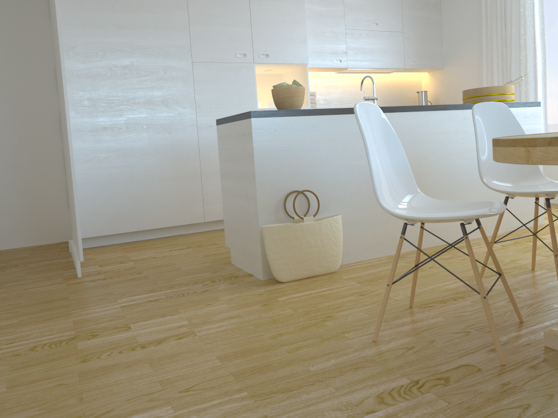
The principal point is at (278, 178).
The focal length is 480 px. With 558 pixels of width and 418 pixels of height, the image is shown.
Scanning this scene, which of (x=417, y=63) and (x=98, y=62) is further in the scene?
(x=417, y=63)

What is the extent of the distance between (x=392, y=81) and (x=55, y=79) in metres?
3.84

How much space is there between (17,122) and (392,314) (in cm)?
373

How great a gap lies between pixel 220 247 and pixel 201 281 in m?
0.92

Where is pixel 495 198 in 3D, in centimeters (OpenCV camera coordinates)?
(157, 14, 350)

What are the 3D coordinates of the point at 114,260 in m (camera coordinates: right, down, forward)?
(-1.19, 0.60, 3.49)

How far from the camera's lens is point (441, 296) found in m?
2.24

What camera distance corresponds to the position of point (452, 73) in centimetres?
576

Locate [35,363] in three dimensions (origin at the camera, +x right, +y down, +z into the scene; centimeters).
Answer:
(-91, 69, 180)

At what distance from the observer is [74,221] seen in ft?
10.9

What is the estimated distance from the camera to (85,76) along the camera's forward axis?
3.94 metres

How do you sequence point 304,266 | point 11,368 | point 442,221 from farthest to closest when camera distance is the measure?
point 304,266
point 11,368
point 442,221

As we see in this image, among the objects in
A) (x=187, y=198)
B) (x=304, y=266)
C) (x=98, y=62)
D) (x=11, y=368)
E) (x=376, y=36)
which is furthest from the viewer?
(x=376, y=36)

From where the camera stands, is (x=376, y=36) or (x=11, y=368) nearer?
(x=11, y=368)

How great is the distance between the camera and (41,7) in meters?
4.32

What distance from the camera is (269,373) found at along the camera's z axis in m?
1.59

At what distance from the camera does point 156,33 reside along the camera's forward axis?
4.18 m

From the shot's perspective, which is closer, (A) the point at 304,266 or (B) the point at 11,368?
(B) the point at 11,368

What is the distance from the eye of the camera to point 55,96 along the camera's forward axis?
4394 millimetres

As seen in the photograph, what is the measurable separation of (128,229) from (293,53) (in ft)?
7.52

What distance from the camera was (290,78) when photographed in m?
5.17

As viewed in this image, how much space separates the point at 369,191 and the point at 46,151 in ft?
9.93

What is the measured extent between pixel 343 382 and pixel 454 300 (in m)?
0.89
